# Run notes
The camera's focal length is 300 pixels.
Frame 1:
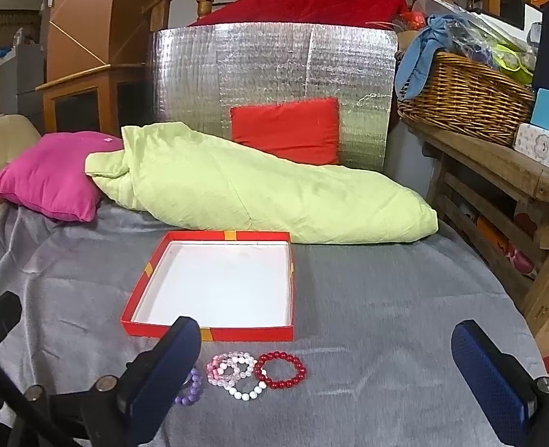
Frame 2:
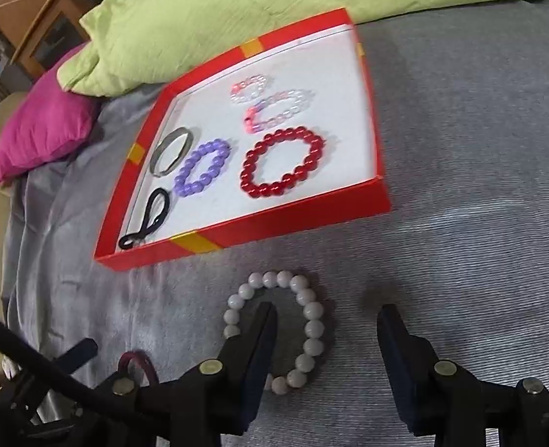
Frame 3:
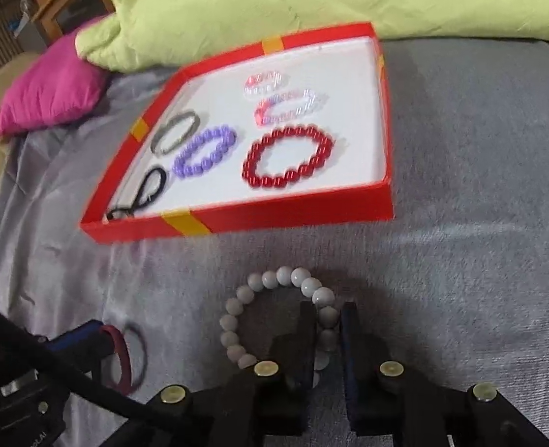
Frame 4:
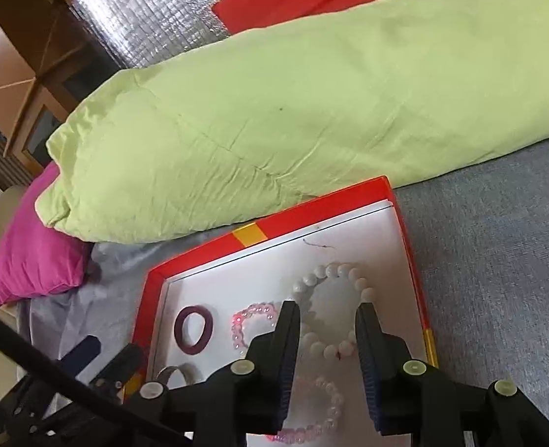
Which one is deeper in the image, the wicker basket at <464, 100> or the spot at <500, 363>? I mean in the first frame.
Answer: The wicker basket at <464, 100>.
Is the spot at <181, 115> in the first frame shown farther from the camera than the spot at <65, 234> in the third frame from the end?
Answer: Yes.
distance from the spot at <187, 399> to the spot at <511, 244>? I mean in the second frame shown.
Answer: 0.156 meters.
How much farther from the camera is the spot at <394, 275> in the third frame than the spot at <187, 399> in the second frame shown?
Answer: 0.073 meters.
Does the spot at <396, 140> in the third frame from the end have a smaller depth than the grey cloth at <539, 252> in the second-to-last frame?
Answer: No.
